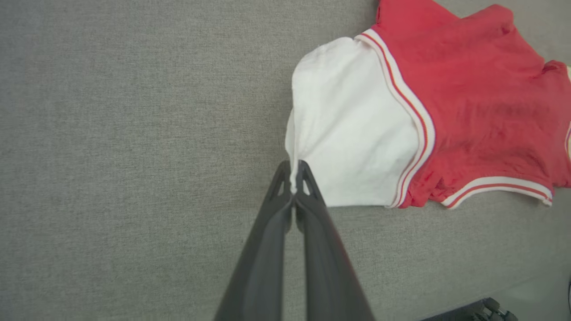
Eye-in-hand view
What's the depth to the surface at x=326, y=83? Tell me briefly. 16.0cm or so.
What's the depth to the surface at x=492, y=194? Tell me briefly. 22.0cm or so.
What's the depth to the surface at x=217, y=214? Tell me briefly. 16.8cm or so.
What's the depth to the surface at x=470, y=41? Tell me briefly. 22.7cm or so.
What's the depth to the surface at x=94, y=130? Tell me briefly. 16.3cm or so.
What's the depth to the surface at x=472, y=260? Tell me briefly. 21.0cm or so.
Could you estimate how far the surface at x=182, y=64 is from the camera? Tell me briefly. About 18.5cm.
